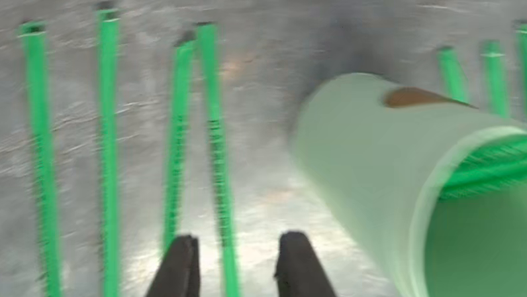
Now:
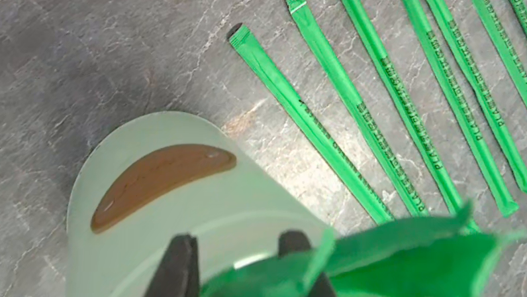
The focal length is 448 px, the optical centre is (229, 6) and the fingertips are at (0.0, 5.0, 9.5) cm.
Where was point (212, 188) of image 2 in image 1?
[473, 112]
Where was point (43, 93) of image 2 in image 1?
[320, 27]
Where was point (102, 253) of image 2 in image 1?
[398, 119]
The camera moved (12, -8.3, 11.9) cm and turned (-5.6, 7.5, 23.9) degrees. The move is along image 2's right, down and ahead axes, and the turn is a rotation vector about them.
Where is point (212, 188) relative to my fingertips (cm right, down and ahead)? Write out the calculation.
Same point in image 1: (473, 112)
Lens distortion: small
Corrected for the turn = (473, 112) rotated by (5.6, -7.5, -23.9) degrees = (413, -26)
Shift in y = -26 - 188 = -214 px
Pixels from centre = -26 - 6 = -32 px
Depth = (focal length · move down - pixels from centre · move ahead) / shift = (448 · (-8.3) - (-32) · 11.9) / (-214) = (-3718.4 - (-380.8)) / (-214) = -3337.6 / (-214) = 15.6 cm
Right of the camera ≈ -0.6 cm
Down from the camera ≈ 6.0 cm
From the fingertips = (right, down, depth) - fingertips = (-0.6, 6.0, 15.6) - (0.0, 5.0, 9.5) = (-0.6, 1.0, 6.1) cm
Between the fingers? no
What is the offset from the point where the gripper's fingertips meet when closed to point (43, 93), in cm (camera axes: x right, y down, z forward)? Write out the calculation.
Same point in image 1: (320, 27)
Lens distortion: small
Corrected for the turn = (320, 27) rotated by (5.6, -7.5, -23.9) degrees = (254, -42)
Shift in x = 254 - 43 = 211 px
Pixels from centre = 254 - 229 = 25 px
Depth = (focal length · move right - pixels from centre · move ahead) / shift = (448 · 12 - 25 · 11.9) / 211 = (5376 - 297.5) / 211 = 5078.5 / 211 = 24.1 cm
Right of the camera ≈ -10.1 cm
Down from the camera ≈ 4.4 cm
From the fingertips = (right, down, depth) - fingertips = (-10.1, 4.4, 24.1) - (0.0, 5.0, 9.5) = (-10.1, -0.6, 14.6) cm
Between the fingers? no
